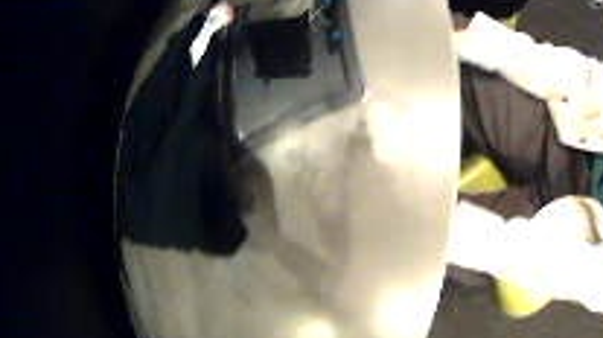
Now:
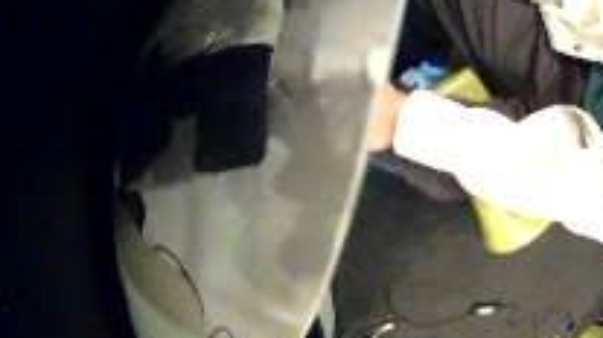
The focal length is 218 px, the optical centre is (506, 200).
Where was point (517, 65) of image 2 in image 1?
[530, 157]
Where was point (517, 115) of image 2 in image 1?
[533, 206]
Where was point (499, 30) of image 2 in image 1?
[513, 128]
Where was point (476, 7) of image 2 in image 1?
[492, 108]
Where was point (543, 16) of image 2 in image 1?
[551, 112]
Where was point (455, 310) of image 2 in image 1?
out of view
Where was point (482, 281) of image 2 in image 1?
out of view
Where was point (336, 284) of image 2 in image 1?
out of view
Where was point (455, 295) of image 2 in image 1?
out of view
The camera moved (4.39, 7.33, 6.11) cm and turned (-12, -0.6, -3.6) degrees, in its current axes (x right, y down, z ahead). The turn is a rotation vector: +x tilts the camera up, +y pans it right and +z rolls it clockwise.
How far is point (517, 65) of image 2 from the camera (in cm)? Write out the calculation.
Same point in image 1: (530, 157)
Lens distortion: too large to triangulate
Depth by eye ≈ 37.7 cm
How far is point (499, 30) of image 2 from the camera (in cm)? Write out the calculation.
Same point in image 1: (513, 128)
Lens distortion: too large to triangulate
Depth by eye ≈ 33.4 cm
